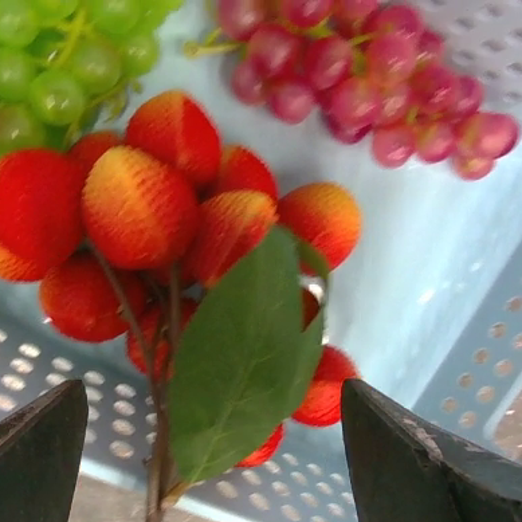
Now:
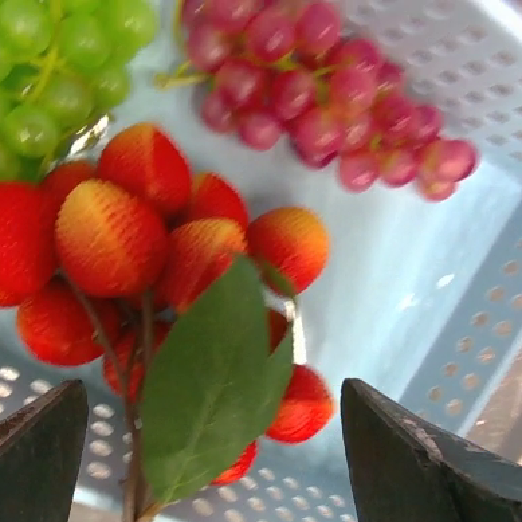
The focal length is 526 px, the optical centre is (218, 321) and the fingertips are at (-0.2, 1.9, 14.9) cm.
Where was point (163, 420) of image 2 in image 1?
[191, 397]
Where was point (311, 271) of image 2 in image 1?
[343, 249]
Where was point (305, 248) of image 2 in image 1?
[336, 226]
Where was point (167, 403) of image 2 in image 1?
[195, 379]
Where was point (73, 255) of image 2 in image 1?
[100, 224]
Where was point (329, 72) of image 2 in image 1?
[367, 40]
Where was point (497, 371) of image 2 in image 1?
out of view
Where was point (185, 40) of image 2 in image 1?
[216, 6]
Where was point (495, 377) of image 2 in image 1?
out of view
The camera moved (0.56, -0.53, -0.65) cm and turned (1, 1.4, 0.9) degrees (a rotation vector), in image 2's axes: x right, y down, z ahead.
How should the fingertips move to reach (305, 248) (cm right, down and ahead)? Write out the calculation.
Match in image 1: (336, 226)
Lens distortion: small
Without the rotation = (336, 226) rotated by (-1, -1.4, -0.9) degrees = (321, 234)
Disparity in x = 321 − 305 = 16 px
Pixels from centre = 321 − 218 = 103 px
Depth = (focal length × move right − pixels from centre × move ahead) / disparity = (526 × 0.56 − 103 × (-0.65)) / 16 = (294.56 − (-66.95)) / 16 = 361.51 / 16 = 22.6 cm
Right of the camera = (x − centre x) × depth / focal length = (305 − 218) × 22.6 / 526 = 3.7 cm
Down from the camera = (y − centre y) × depth / focal length = (248 − 321) × 22.6 / 526 = -3.1 cm
From the fingertips = (right, down, depth) − fingertips = (3.7, -3.1, 22.6) − (-0.2, 1.9, 14.9) = (3.9, -5.0, 7.7) cm
Is that point where the fingertips would close? no
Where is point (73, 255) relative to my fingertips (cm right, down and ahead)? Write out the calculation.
Match in image 1: (100, 224)
Lens distortion: small
Without the rotation = (100, 224) rotated by (-1, -1.4, -0.9) degrees = (85, 235)
Disparity in y = 235 − 255 = -20 px
Pixels from centre = 235 − 321 = -86 px
Depth = (focal length × move down − pixels from centre × move ahead) / disparity = (526 × (-0.53) − (-86) × (-0.65)) / (-20) = (-278.78 − 55.9) / (-20) = -334.68 / (-20) = 16.7 cm
Right of the camera = (x − centre x) × depth / focal length = (73 − 218) × 16.7 / 526 = -4.6 cm
Down from the camera = (y − centre y) × depth / focal length = (255 − 321) × 16.7 / 526 = -2.1 cm
From the fingertips = (right, down, depth) − fingertips = (-4.6, -2.1, 16.7) − (-0.2, 1.9, 14.9) = (-4.4, -4.0, 1.8) cm
Is that point where the fingertips would close? no
